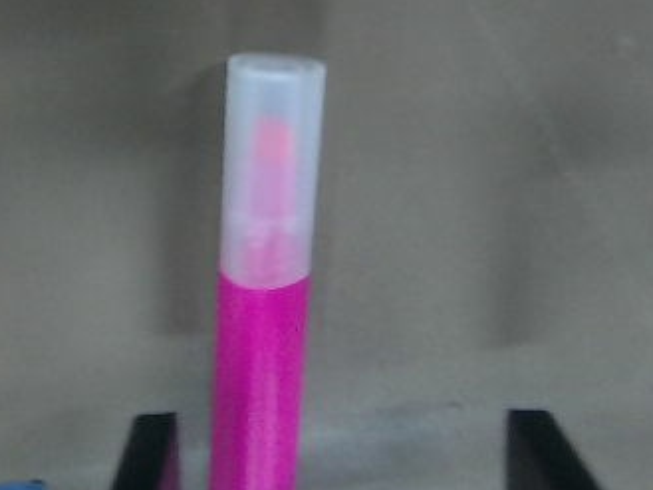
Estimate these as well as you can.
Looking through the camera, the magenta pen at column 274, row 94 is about 6 in away.
